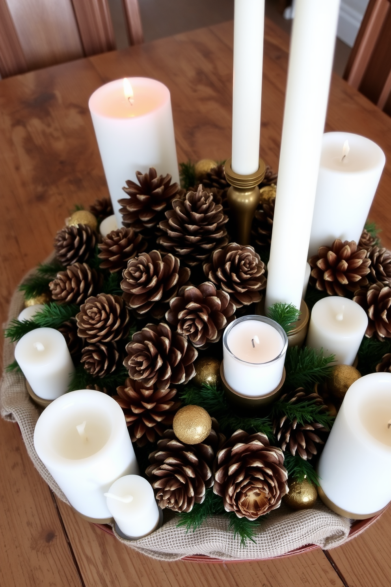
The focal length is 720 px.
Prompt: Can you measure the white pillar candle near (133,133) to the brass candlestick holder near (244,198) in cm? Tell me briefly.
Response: Estimated: 11.5cm.

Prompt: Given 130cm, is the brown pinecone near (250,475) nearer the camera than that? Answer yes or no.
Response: Yes

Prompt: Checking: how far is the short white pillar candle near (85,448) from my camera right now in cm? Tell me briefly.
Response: Depth: 54.8cm.

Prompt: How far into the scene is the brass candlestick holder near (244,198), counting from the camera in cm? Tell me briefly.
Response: Looks like 62.5cm.

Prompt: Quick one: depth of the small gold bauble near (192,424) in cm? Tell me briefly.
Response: About 55.8cm from the camera.

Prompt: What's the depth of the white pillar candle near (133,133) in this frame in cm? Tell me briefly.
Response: 63.7cm or so.

